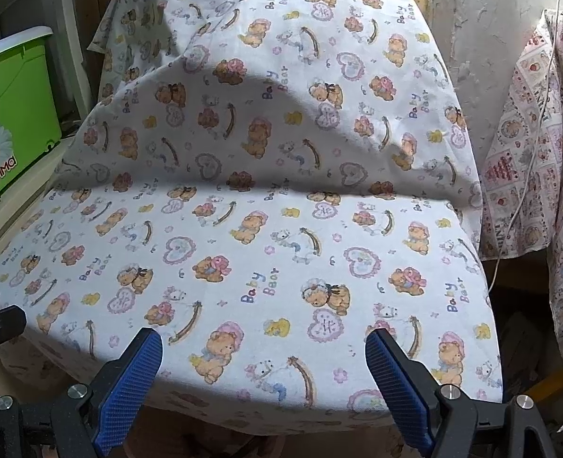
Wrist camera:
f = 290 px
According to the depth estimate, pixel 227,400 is 165mm from the camera.
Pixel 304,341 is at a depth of 191mm.
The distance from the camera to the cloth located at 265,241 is 268mm.
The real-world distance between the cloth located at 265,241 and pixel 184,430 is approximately 467mm.
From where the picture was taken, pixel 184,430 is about 455mm away.
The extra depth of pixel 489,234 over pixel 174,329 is 218mm.
